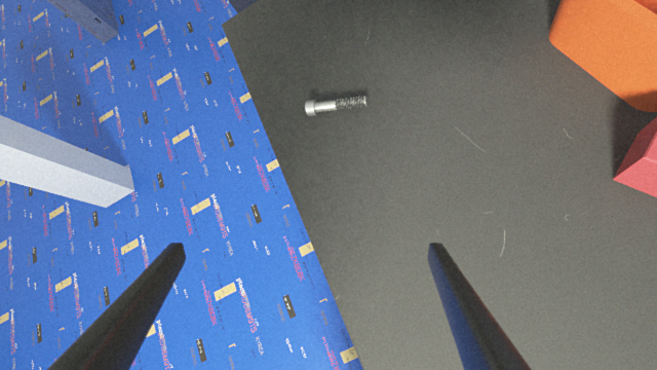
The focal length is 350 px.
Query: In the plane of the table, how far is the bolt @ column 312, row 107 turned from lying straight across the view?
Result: Approximately 3 deg.
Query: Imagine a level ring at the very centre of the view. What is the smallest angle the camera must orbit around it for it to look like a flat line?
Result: Approximately 65 deg.
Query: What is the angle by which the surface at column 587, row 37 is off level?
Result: Approximately 90 deg.
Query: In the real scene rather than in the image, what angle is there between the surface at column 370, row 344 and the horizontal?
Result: Approximately 0 deg.
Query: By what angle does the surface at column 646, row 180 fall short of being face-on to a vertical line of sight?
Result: Approximately 90 deg.
